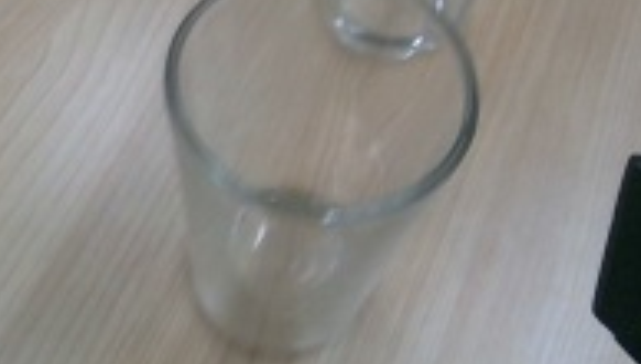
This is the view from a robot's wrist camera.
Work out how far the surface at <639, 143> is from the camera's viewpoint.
Somewhere near 28.5 centimetres.

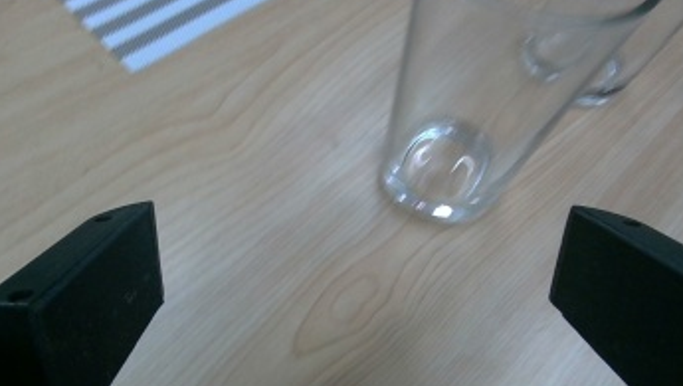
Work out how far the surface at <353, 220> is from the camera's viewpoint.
Somewhere near 19.7 centimetres.

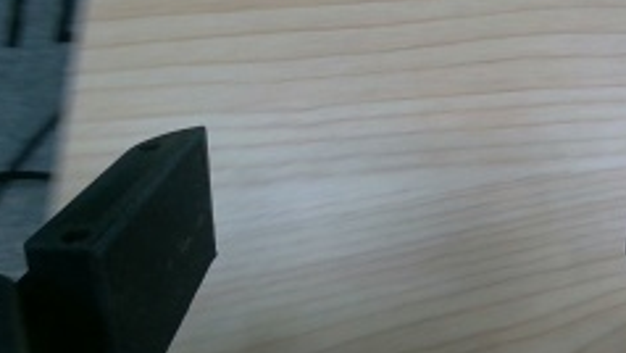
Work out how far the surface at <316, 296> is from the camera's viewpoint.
Somewhere near 12.8 centimetres.

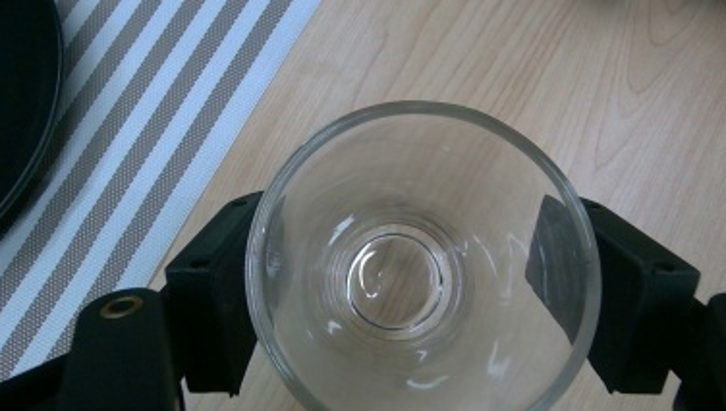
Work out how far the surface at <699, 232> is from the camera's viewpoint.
Somewhere near 19.7 centimetres.

